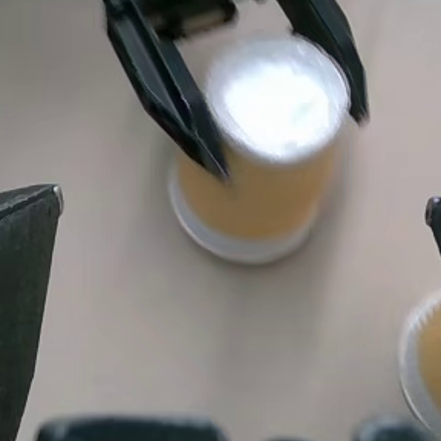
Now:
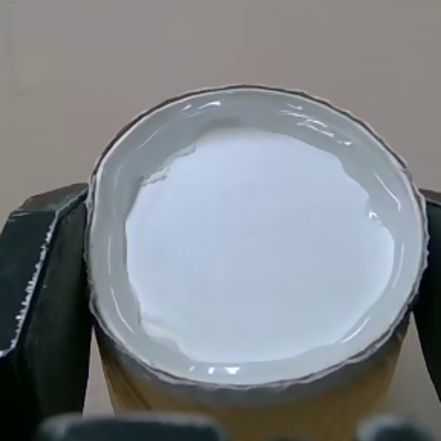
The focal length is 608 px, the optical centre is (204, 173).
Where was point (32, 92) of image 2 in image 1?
[370, 119]
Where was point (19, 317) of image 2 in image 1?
on the gripper
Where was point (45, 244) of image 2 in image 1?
on the gripper
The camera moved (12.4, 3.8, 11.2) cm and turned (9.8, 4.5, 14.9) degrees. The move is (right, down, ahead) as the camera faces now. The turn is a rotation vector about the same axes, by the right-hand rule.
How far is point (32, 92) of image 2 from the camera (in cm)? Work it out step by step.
In image 1: (370, 119)
Lens distortion: small
Corrected for the turn = (370, 119) rotated by (-9.8, -4.5, -14.9) degrees = (314, 188)
Shift in x = 314 - 32 = 282 px
Pixels from centre = 314 - 204 = 110 px
Depth = (focal length × move right - pixels from centre × move ahead) / shift = (608 × 12.4 - 110 × 11.2) / 282 = (7539.2 - 1232) / 282 = 6307.2 / 282 = 22.4 cm
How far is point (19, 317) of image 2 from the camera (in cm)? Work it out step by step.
In image 1: it moves with the camera, so can't triangulate
Depth by eye ≈ 6.3 cm
